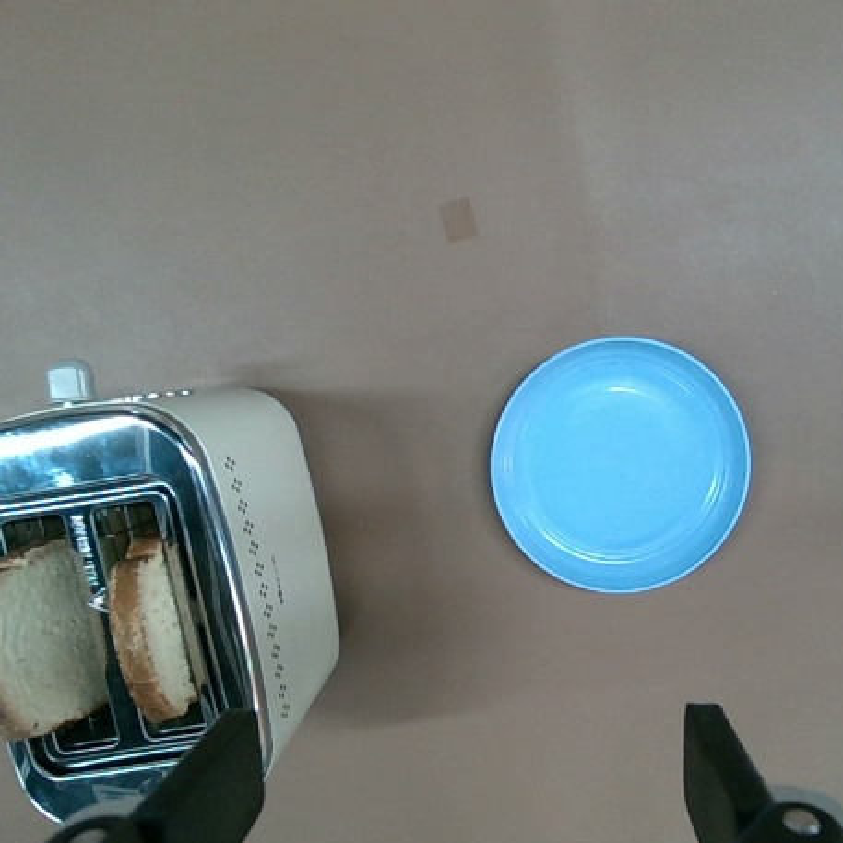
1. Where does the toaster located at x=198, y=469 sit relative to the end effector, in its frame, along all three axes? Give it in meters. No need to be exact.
left: 0.17 m; up: 0.03 m; forward: 0.23 m
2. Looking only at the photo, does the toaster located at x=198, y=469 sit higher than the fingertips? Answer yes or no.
yes
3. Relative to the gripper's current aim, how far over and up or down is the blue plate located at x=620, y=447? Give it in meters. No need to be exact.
right: 0.09 m; up: 0.03 m
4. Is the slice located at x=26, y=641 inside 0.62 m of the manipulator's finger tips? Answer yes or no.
yes
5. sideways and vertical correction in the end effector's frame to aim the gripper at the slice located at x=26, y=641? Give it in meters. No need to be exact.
left: 0.26 m; down: 0.06 m
